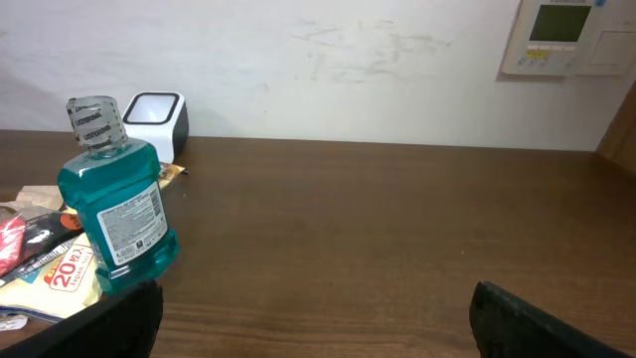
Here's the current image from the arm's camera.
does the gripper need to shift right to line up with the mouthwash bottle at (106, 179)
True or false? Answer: false
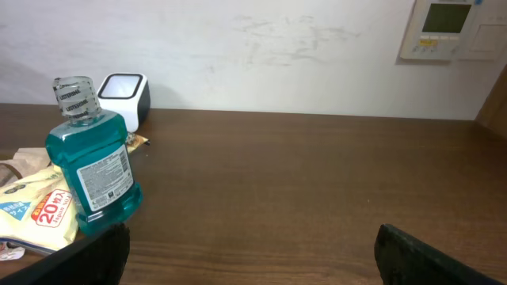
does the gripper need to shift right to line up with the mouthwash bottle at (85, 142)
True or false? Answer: false
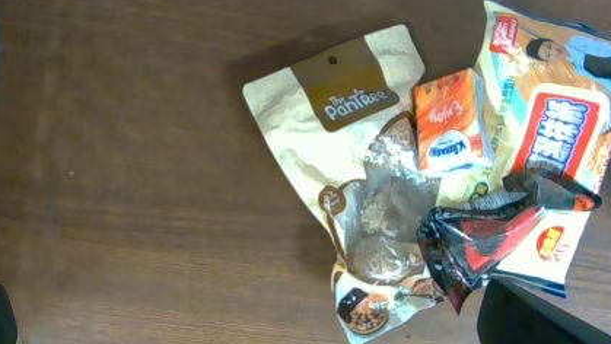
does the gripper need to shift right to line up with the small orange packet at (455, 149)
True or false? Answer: true
